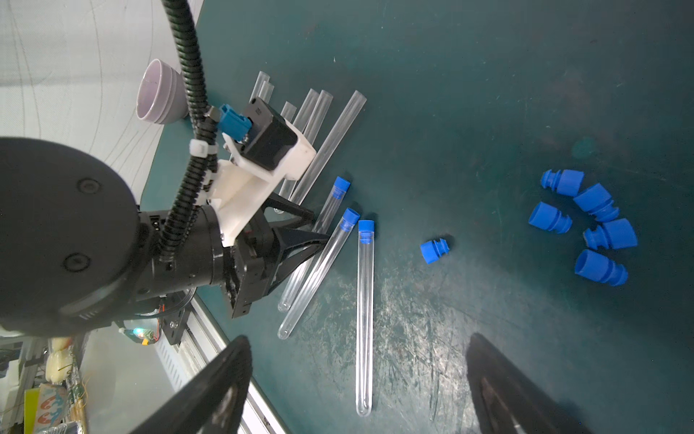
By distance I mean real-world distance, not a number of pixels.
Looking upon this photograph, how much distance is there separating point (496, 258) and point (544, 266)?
0.095 feet

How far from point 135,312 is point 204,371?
145mm

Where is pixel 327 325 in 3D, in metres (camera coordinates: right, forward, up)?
(-0.029, 0.257, -0.112)

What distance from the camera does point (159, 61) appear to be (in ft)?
1.53

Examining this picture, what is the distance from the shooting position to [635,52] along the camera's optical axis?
163 mm

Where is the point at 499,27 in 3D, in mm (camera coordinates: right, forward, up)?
(125, 211, 149)

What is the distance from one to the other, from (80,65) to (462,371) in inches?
31.36

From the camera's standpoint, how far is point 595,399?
14.8 cm

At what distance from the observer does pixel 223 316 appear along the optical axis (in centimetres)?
35.6

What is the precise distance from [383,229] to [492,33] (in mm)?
188

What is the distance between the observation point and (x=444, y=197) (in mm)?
214

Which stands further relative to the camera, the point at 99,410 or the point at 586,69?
the point at 99,410

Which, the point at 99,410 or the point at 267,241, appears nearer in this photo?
the point at 267,241

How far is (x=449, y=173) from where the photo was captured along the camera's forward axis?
21.5 cm

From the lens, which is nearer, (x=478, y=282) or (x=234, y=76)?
(x=478, y=282)

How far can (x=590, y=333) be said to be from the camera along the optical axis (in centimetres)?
15.4

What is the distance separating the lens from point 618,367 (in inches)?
5.73

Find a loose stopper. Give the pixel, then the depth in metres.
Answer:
(434, 250), 0.201 metres
